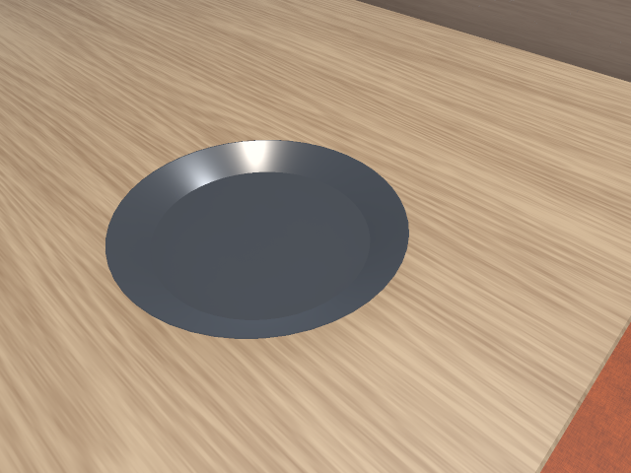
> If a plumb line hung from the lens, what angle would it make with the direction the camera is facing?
48 deg
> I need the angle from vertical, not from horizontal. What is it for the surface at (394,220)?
57 deg
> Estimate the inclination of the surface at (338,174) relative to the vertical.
57 deg
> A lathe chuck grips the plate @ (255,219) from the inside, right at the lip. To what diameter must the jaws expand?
0.217 m
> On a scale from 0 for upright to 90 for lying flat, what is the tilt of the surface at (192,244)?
90 deg
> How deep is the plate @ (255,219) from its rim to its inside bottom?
0.017 m
